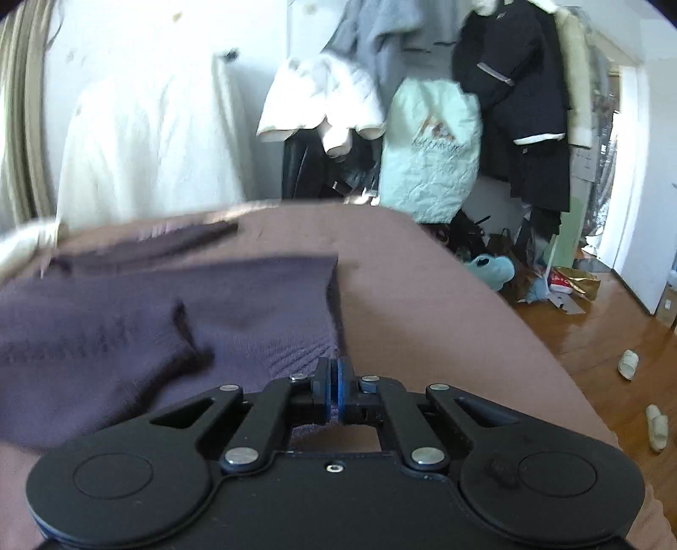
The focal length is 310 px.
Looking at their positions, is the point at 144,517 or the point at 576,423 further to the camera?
the point at 576,423

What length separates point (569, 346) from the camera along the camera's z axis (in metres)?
1.149

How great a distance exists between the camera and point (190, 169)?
0.935 m

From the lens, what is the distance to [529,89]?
2.580 ft

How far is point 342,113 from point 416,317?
749 mm

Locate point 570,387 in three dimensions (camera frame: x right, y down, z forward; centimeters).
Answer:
(23.6, 9.6, 23.6)

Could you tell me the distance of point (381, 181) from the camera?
1.022m

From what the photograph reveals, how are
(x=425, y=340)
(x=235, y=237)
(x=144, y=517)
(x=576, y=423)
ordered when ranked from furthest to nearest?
(x=235, y=237) > (x=425, y=340) > (x=576, y=423) > (x=144, y=517)

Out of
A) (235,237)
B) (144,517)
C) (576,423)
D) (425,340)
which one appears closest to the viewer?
(144,517)

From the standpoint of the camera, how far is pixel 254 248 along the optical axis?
0.553m

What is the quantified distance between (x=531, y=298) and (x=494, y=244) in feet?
1.222

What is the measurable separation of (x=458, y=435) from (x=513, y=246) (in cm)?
164.9

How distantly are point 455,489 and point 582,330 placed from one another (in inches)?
69.20

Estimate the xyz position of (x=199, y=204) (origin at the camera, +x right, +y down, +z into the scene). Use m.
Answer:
(-0.462, -0.301, 0.983)

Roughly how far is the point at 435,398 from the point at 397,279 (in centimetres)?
37.8

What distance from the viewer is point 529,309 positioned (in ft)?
4.671

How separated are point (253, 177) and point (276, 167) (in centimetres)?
11.6

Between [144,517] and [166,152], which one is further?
[166,152]

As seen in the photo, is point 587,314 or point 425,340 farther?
point 587,314

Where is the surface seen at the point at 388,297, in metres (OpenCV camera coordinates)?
(0.072, 0.008, 0.407)

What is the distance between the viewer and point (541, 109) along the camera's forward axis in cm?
78.8

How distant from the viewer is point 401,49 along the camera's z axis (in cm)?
82.4

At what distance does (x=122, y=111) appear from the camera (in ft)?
2.638
